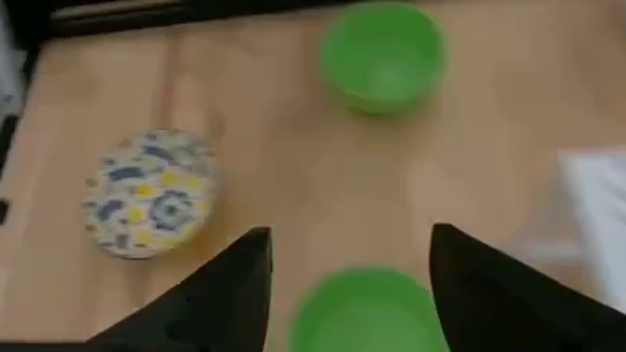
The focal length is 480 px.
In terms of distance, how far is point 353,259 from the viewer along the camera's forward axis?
1.370ft

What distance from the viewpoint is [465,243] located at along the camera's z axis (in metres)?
0.10

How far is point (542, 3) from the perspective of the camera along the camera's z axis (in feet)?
1.69

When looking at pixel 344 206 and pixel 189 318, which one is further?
pixel 344 206

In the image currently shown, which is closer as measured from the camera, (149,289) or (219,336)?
(219,336)

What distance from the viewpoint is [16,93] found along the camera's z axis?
21.56 inches

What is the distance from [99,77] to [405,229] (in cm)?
39.7

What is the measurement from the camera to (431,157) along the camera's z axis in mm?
451

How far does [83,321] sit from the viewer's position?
0.42 meters

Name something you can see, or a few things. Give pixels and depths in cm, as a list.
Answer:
- floral yellow bowl (151, 194): 44.9 cm

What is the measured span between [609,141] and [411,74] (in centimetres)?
18.8

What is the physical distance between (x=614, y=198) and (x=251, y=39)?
41.5cm

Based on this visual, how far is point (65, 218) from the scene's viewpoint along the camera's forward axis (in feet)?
1.56

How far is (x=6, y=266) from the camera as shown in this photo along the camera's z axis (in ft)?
1.51

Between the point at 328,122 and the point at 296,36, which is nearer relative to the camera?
the point at 328,122

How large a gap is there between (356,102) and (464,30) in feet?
0.52

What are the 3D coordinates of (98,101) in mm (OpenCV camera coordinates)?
(-248, -86, 541)

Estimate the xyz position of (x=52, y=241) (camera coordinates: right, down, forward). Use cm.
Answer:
(-25.8, 6.5, 46.6)
